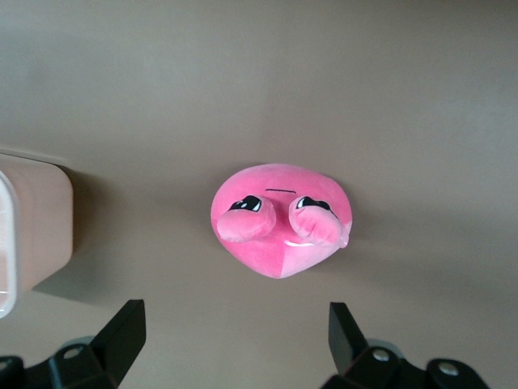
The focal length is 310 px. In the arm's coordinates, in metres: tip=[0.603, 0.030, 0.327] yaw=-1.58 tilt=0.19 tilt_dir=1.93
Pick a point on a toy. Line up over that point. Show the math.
Toy: at (279, 219)
Where the gripper would land: (278, 223)
Offset right in the picture ≈ 0.002 m
Offset up in the picture ≈ 0.004 m
Picture right, in the arm's axes = (cos(yaw), sin(yaw)) = (cos(-1.58), sin(-1.58)) = (-0.009, -1.000)
Picture up, in the arm's axes = (-sin(yaw), cos(yaw)) = (1.000, -0.009)
Move = offset right × picture right + offset up × picture up = 0.002 × (-0.009, -1.000) + 0.004 × (1.000, -0.009) = (0.004, -0.002) m
New position = tip + move = (0.603, 0.030) + (0.004, -0.002) = (0.607, 0.028) m
Distance to move = √(0.004² + (-0.002)²) = 0.004 m
Lined up already (within 0.02 m)? 0.004 < 0.02, so yes
